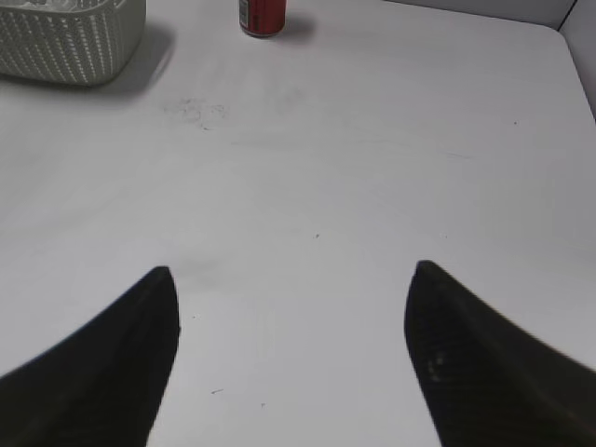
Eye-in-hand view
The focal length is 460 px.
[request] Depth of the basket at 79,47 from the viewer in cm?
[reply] 41.0 centimeters.
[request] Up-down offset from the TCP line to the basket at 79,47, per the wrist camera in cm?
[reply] Up: 3.3 centimeters.
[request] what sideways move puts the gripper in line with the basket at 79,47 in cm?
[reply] Left: 18.5 centimeters.
